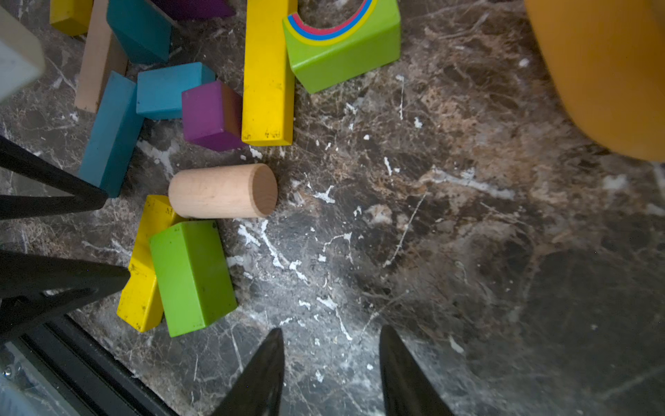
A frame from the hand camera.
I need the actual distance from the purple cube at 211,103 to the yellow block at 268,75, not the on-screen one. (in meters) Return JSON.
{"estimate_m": 0.037}

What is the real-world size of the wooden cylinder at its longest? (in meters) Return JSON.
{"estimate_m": 0.066}

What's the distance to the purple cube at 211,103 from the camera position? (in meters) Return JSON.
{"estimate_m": 0.137}

